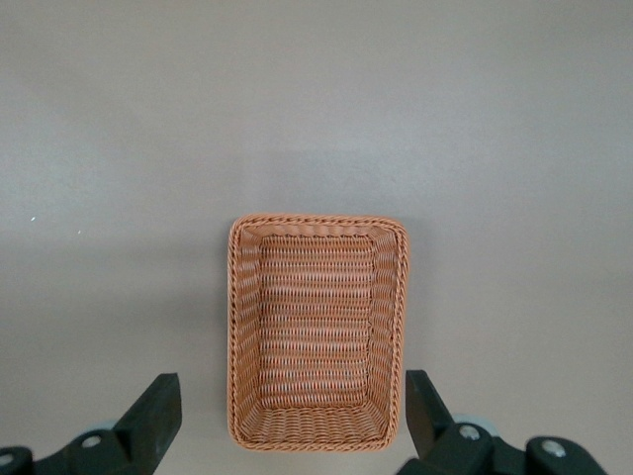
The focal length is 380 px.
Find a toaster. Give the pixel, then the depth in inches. no toaster visible
Where in the image can you see the tape? not in frame
Compute the depth of the basket in camera coordinates. Answer in inches. Leave out the unit. 24
